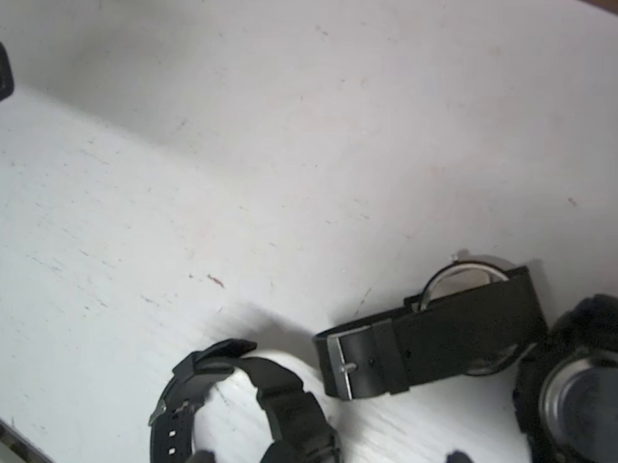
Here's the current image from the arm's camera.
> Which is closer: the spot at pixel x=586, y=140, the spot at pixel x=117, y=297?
Looks like the spot at pixel x=586, y=140.
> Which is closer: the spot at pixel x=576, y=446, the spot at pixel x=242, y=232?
Looks like the spot at pixel x=576, y=446.
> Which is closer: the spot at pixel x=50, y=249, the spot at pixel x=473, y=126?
Looks like the spot at pixel x=473, y=126.
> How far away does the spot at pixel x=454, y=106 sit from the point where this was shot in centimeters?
The camera is 17.5 centimetres from the spot at pixel x=454, y=106.
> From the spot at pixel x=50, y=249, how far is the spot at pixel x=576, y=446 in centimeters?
About 25.4 centimetres apart.
